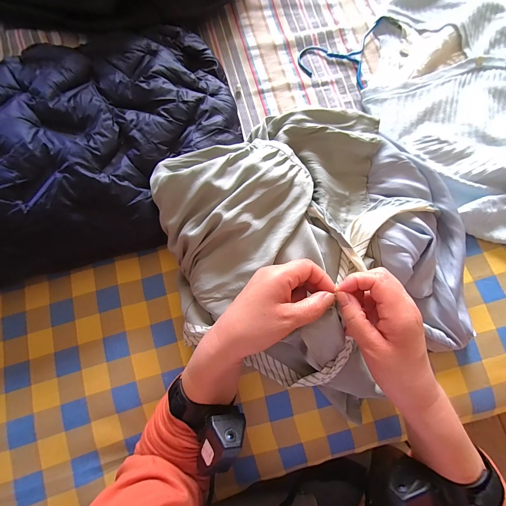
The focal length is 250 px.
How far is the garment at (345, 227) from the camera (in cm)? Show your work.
Edge pixels: (167, 248), (466, 248)
True span ≈ 36.6 cm
Apparent span = 466 − 167 = 299 px
Distance = focal length × true span ÷ apparent span = 250 × 36.6 ÷ 299 = 30.6 cm
